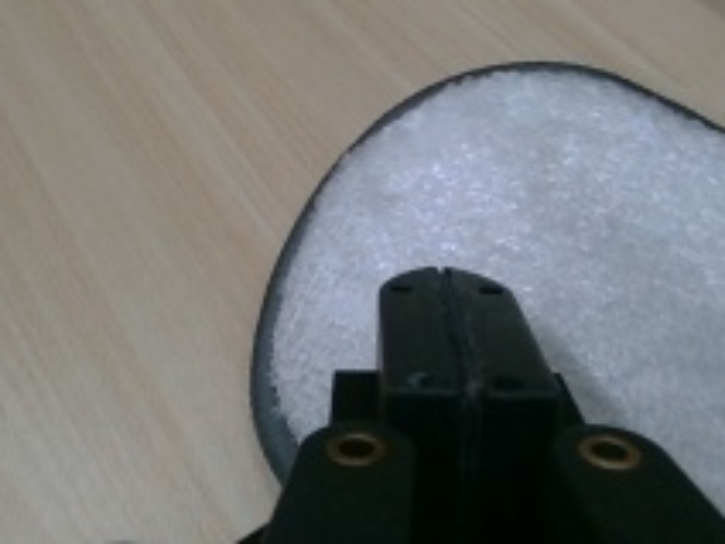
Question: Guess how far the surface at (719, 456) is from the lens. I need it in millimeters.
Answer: Roughly 118 millimeters from the viewpoint.

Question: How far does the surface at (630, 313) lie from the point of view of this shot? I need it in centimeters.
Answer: Looks like 12.5 centimeters.

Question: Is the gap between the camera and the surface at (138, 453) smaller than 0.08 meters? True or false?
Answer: False.

